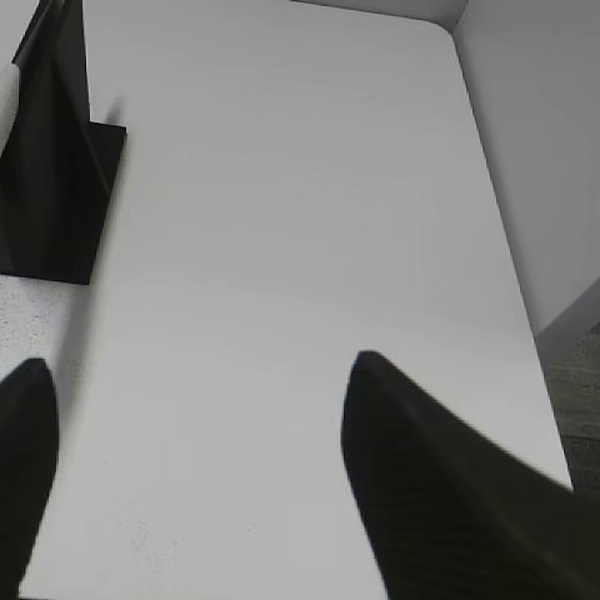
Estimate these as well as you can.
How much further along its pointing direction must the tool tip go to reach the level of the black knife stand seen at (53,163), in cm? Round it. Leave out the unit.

29

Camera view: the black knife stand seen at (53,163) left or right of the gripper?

left

